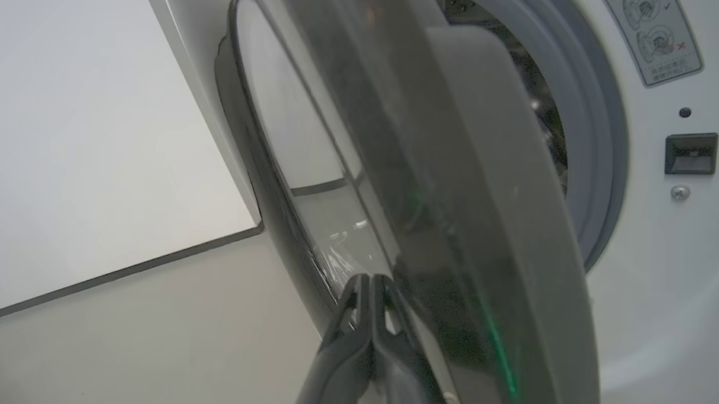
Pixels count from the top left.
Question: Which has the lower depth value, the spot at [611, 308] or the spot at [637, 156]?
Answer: the spot at [637, 156]

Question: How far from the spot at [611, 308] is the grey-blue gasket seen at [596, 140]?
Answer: 11.5 centimetres

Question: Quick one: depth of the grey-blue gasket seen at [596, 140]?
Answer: 20.4 centimetres

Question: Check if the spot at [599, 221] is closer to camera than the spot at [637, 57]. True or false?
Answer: false

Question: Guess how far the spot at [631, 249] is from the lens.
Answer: 21.4 centimetres

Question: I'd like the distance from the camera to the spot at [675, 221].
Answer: 19.1 centimetres

